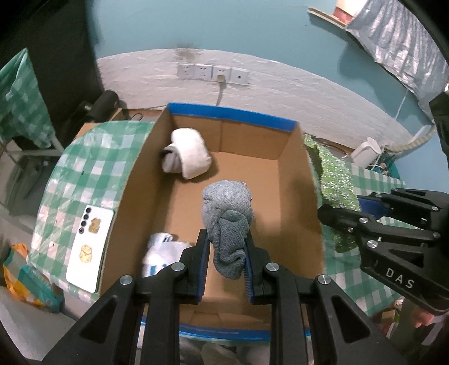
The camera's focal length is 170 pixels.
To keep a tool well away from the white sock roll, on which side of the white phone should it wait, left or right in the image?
Left.

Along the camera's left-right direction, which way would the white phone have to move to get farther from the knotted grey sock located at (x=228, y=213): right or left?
Left.

